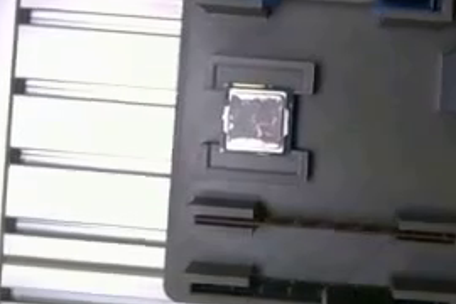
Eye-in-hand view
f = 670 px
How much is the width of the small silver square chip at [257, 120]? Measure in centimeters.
3.5 cm
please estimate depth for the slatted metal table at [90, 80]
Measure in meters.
0.369 m
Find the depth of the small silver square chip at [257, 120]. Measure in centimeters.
34.9 cm
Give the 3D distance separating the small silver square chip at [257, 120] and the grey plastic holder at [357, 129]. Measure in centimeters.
5.4 cm
